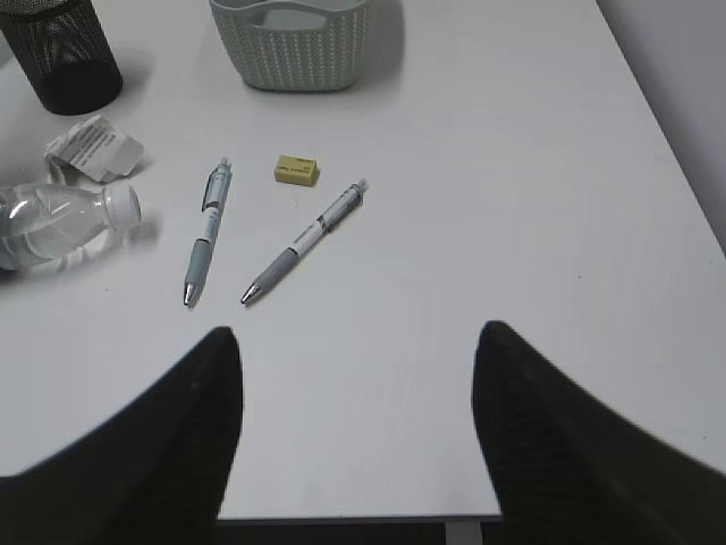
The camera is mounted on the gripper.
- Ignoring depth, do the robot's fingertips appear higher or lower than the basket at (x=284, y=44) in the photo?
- The robot's fingertips are lower in the photo.
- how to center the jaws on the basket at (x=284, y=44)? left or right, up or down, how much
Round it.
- I'd say 6 centimetres left and 3 centimetres up.
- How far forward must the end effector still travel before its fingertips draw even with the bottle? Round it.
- 27 centimetres along the approach axis.
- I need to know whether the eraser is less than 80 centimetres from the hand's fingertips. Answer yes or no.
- yes
